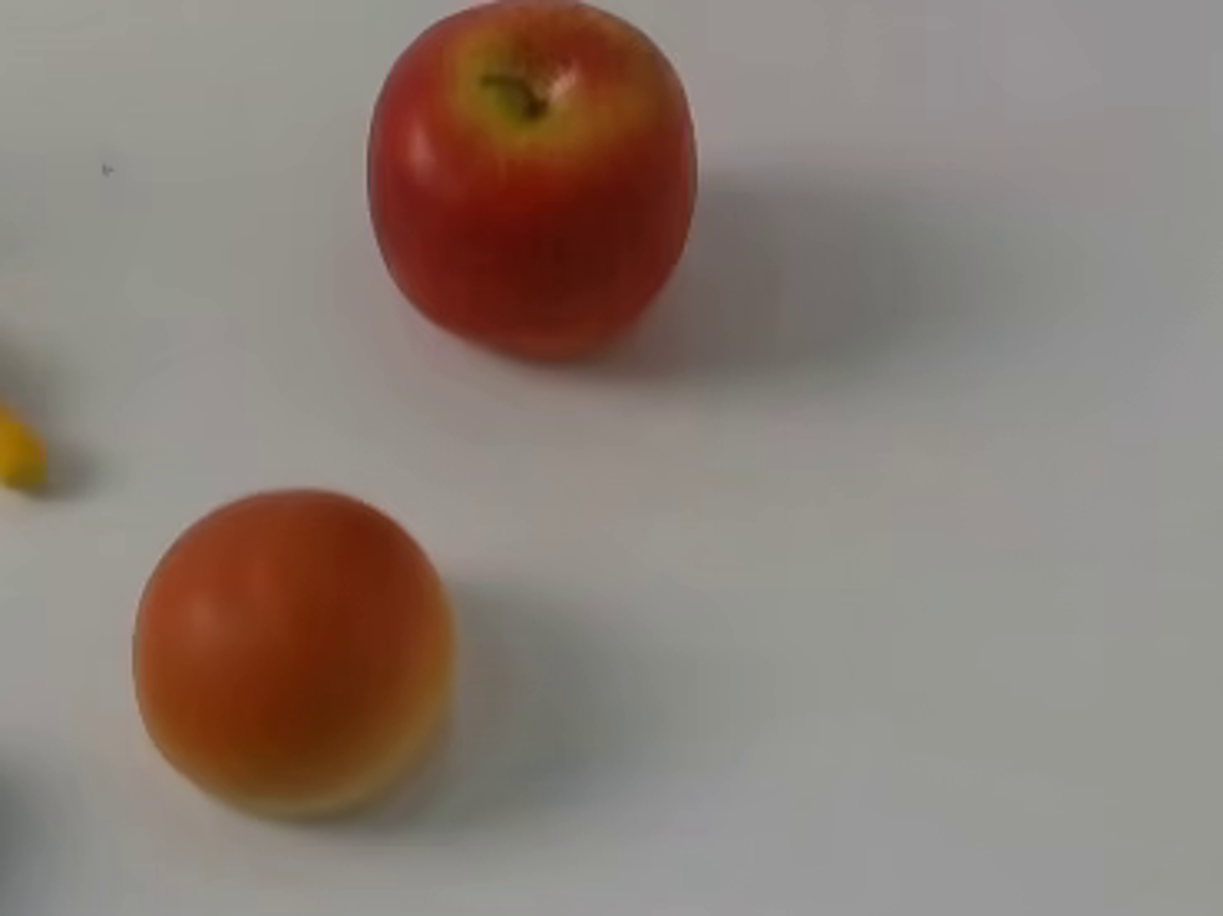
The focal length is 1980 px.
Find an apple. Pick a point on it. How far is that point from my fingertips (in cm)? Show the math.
Where the fingertips would meet: at (540, 894), depth ≈ 12.0 cm
Apple: at (530, 140), depth ≈ 44.6 cm
Ahead = object depth − fingertip depth = 44.6 − 12.0 = 32.6 cm
Right of the fingertips ≈ 1.1 cm
Down from the fingertips ≈ -8.5 cm
Total distance = √(ahead² + right² + down²) = √(32.6² + 1.1² + (-8.5)²) = 33.7 cm
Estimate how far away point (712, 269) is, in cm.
50.7
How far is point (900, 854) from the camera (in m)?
0.398
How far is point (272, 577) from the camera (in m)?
0.382
